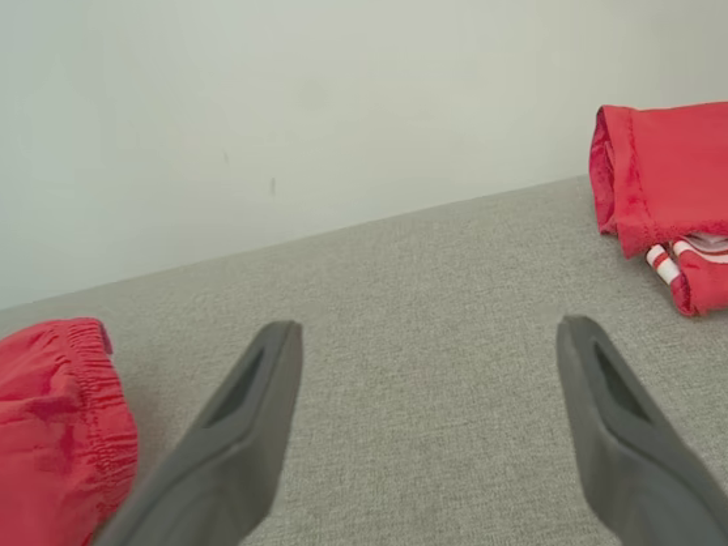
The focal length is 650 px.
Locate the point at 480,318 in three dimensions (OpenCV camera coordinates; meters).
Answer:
(0.057, 0.022, 0.304)

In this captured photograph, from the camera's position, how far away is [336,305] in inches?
13.99

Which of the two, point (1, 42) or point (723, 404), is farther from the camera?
point (1, 42)

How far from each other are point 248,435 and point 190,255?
0.622 metres

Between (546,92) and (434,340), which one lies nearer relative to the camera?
(434,340)

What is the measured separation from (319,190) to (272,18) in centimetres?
15.5

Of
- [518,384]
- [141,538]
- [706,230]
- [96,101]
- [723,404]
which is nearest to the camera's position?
[141,538]

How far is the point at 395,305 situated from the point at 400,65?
1.056 feet

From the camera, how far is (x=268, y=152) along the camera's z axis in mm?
632

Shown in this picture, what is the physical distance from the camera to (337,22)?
578mm

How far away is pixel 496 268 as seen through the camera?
346 millimetres

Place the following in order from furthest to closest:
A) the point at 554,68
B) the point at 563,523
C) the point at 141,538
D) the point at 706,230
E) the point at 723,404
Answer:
the point at 554,68
the point at 706,230
the point at 723,404
the point at 563,523
the point at 141,538

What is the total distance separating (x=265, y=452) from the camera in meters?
0.087

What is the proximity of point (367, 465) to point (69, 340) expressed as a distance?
145 mm

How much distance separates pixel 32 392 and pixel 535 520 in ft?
0.672

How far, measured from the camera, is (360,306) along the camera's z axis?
0.348m

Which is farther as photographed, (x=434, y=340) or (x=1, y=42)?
(x=1, y=42)

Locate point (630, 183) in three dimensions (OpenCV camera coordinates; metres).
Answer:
(0.141, -0.048, 0.324)

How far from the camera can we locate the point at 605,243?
13.31 inches

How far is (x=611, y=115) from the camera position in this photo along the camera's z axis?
0.363m

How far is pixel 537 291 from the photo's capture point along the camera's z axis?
312mm

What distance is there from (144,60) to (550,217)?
15.93 inches

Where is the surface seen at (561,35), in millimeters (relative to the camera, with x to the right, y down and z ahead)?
(176, -212, 562)
